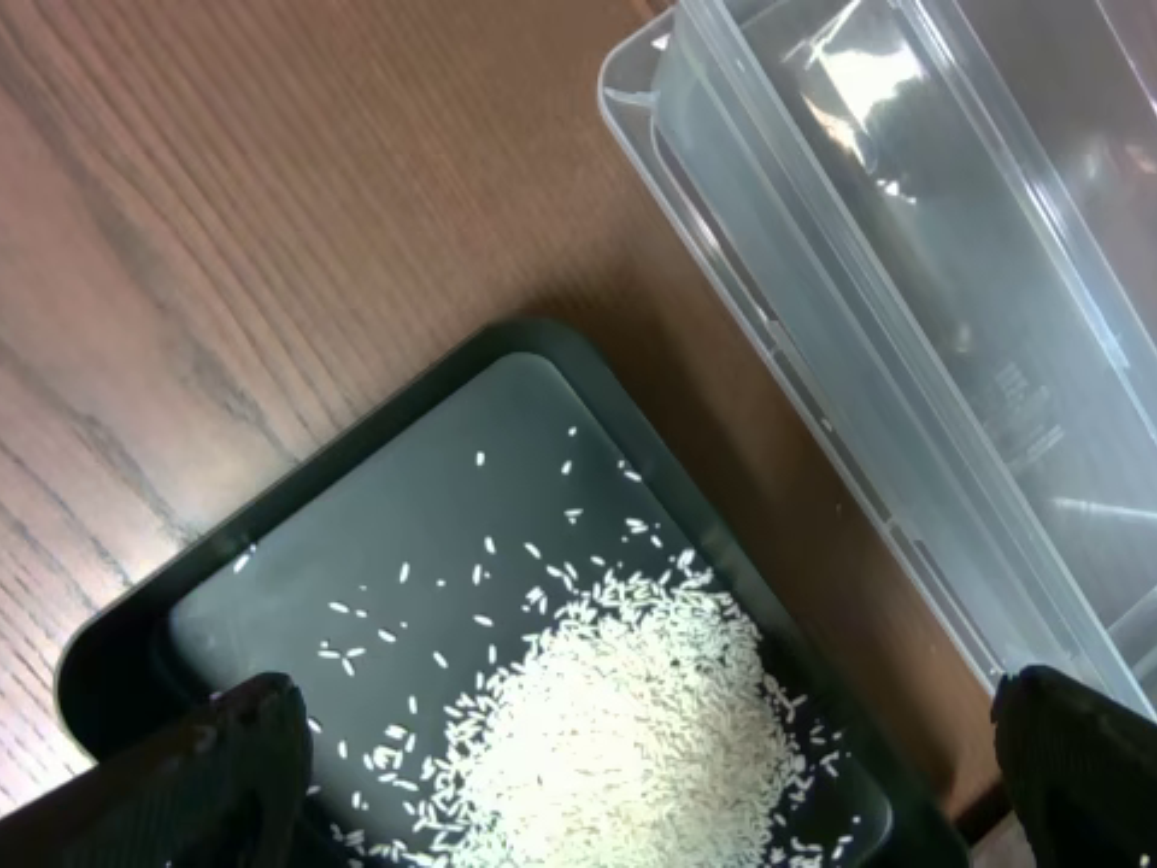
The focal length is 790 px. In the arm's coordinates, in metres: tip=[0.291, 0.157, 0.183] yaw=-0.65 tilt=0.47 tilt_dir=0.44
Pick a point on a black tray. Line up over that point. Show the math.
Black tray: at (215, 623)
Spot straight below the gripper: (522, 509)
Gap right in the image ≈ -0.103 m
Gap up in the image ≈ -0.037 m
Image right, in the arm's axes = (cos(yaw), sin(yaw)) = (cos(-0.65), sin(-0.65)) = (0.796, -0.605)
Image up, in the arm's axes = (-sin(yaw), cos(yaw)) = (0.605, 0.796)
Move = gap right × image right + gap up × image up = -0.103 × (0.796, -0.605) + (-0.037) × (0.605, 0.796) = (-0.104, 0.033) m
New position = tip + move = (0.291, 0.157) + (-0.104, 0.033) = (0.187, 0.190) m
Distance to move = √((-0.104)² + 0.033²) = 0.109 m
Lined up to begin with (within 0.02 m)? 0.109 ≥ 0.02, so no
